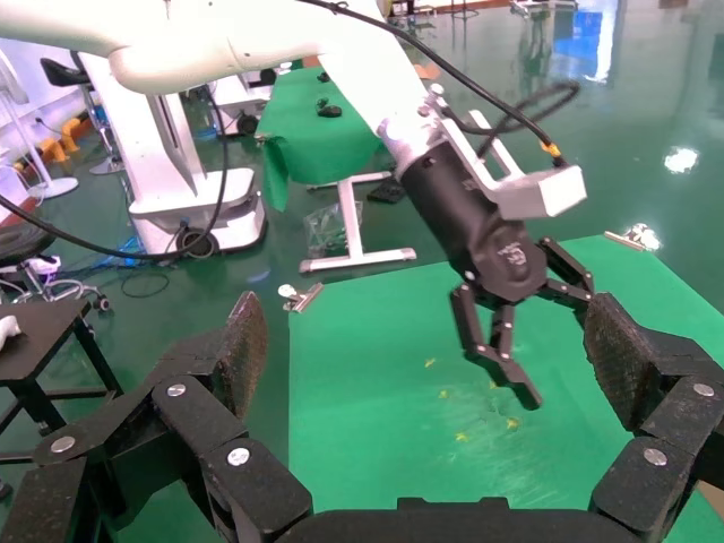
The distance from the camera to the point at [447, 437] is fifty-four centimetres.
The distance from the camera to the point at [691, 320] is sixty-seven centimetres.
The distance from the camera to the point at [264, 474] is eight centimetres.
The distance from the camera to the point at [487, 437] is fifty-three centimetres.
